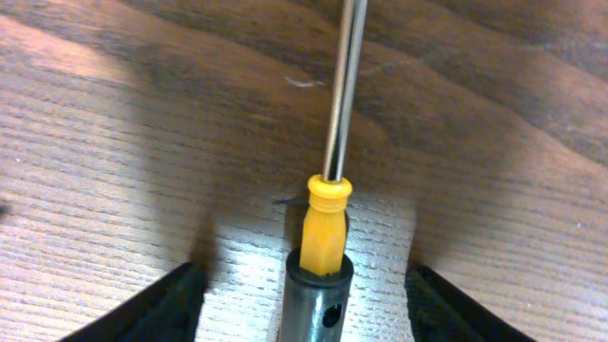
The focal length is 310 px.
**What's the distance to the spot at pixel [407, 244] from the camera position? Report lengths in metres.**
Roughly 0.092 meters

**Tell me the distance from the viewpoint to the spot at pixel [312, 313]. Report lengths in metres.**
Roughly 0.079 meters

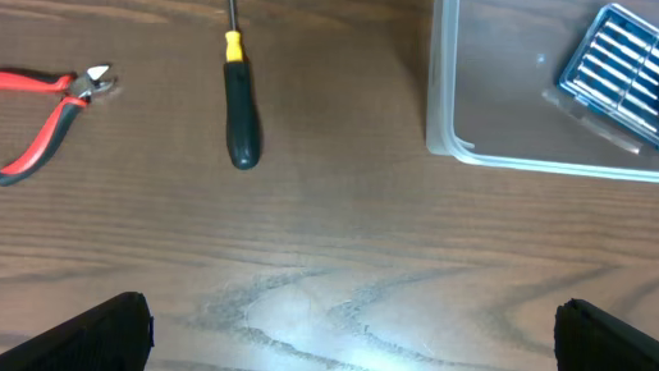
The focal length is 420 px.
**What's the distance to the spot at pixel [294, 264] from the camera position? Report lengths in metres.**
Roughly 0.314 meters

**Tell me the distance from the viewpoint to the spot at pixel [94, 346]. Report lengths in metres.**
Roughly 0.080 meters

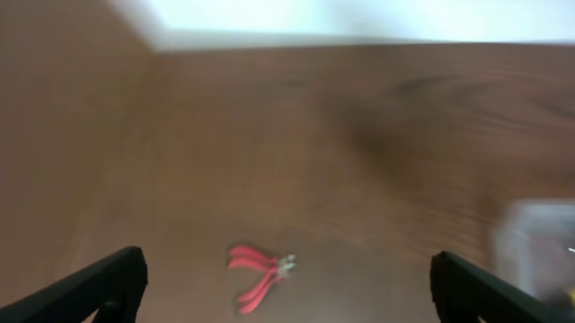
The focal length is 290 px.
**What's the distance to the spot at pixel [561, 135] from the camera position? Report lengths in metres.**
Roughly 0.387 meters

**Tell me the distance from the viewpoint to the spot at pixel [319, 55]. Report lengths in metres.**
Roughly 0.523 meters

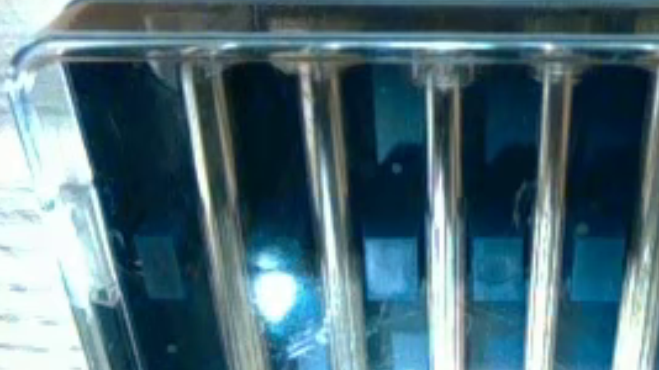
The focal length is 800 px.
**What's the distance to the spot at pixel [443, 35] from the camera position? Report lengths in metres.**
Roughly 0.052 meters

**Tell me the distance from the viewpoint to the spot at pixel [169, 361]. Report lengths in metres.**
Roughly 0.067 meters

